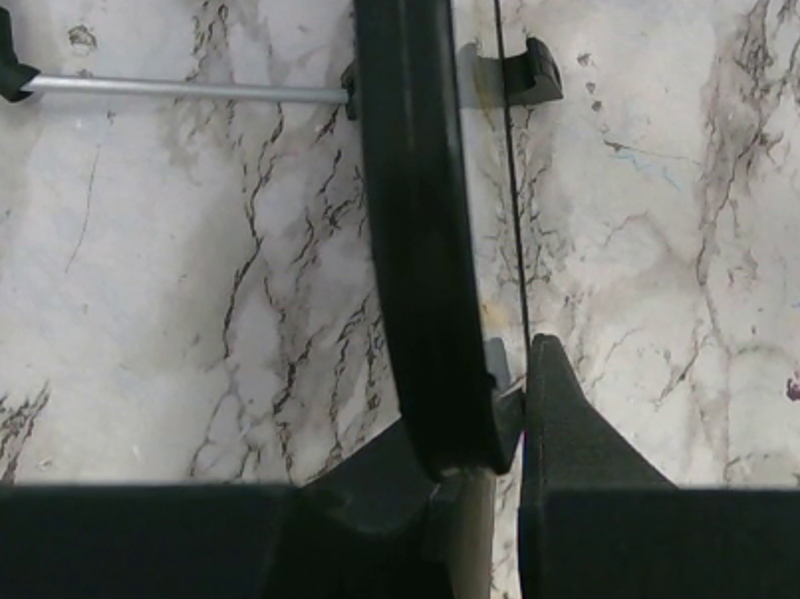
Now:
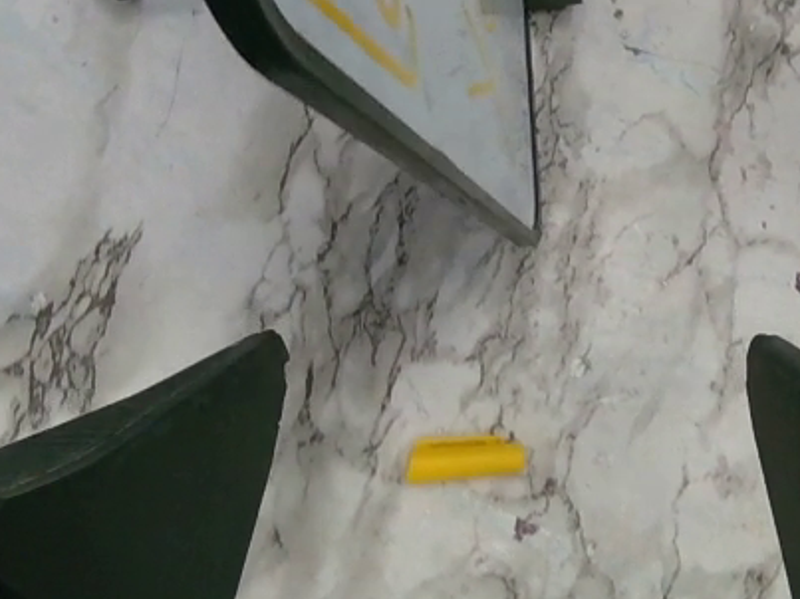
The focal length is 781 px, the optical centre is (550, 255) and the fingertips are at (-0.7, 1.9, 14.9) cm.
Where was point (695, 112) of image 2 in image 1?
[680, 211]
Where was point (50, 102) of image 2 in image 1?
out of view
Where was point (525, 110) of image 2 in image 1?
[503, 217]
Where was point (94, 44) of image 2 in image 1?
out of view
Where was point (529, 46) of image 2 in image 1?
[510, 147]
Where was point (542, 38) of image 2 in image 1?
[518, 135]
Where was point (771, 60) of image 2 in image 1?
[750, 151]
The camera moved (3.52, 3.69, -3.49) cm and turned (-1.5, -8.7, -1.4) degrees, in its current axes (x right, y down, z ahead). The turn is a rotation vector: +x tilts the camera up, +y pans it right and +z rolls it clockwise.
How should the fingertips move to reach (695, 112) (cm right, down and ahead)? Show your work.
Same point in image 1: (680, 211)
Lens distortion: small
Without the rotation = (680, 211) rotated by (1.5, 8.7, 1.4) degrees = (808, 193)
Disparity in x = 808 - 695 = 113 px
Pixels from centre = 808 - 550 = 258 px
Depth = (focal length × move right - pixels from centre × move ahead) / disparity = (781 × 3.52 - 258 × (-3.49)) / 113 = (2749.12 - (-900.42)) / 113 = 3649.54 / 113 = 32.3 cm
Right of the camera = (x - centre x) × depth / focal length = (695 - 550) × 32.3 / 781 = 6.0 cm
Down from the camera = (y - centre y) × depth / focal length = (112 - 255) × 32.3 / 781 = -5.9 cm
From the fingertips = (right, down, depth) - fingertips = (6.0, -5.9, 32.3) - (-0.7, 1.9, 14.9) = (6.7, -7.8, 17.4) cm
Between the fingers? no
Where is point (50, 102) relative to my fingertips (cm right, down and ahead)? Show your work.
Same point in image 1: out of view, so can't triangulate
Estimated depth ≈ 26.0 cm
Right of the camera ≈ -16.9 cm
Down from the camera ≈ -5.2 cm
From the fingertips = (right, down, depth) - fingertips = (-16.9, -5.2, 26.0) - (-0.7, 1.9, 14.9) = (-16.2, -7.1, 11.1) cm
Between the fingers? no
